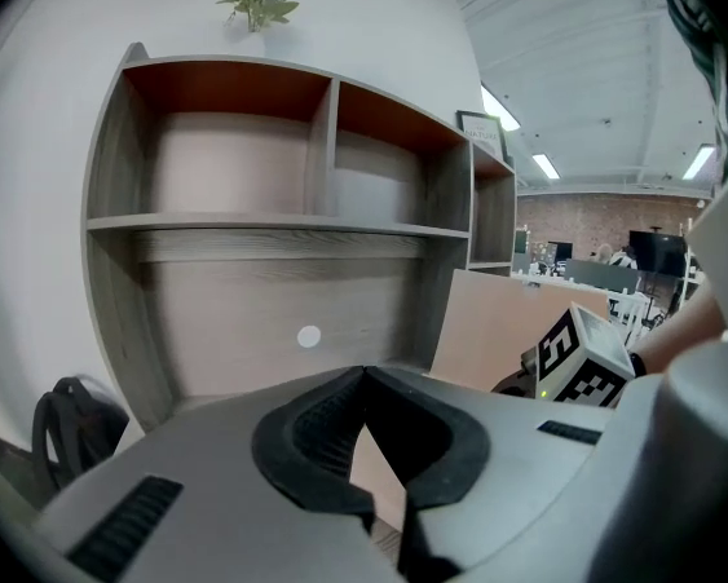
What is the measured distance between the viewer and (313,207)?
0.29 meters

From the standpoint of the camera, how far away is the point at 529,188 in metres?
4.02

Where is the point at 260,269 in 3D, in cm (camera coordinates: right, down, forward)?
(-19.4, -3.9, 34.0)

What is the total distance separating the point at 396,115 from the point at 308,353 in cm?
53.9

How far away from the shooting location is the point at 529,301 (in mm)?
325

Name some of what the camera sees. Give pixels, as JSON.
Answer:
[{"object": "dark backpack", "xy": [70, 429]}]

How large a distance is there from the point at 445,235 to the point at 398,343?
327 mm

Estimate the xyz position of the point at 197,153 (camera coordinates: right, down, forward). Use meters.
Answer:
(-0.302, -0.242, 0.235)

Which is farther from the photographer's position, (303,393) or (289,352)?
(289,352)

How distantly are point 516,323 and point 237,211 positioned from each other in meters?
0.58

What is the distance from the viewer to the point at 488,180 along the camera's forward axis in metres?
0.56

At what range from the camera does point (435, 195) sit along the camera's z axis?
469mm

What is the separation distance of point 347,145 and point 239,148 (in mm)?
223

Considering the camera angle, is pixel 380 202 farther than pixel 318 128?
Yes

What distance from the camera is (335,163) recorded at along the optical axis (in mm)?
361

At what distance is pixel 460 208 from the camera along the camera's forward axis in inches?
16.06

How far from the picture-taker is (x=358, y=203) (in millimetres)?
407

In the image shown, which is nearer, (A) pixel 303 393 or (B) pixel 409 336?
(A) pixel 303 393
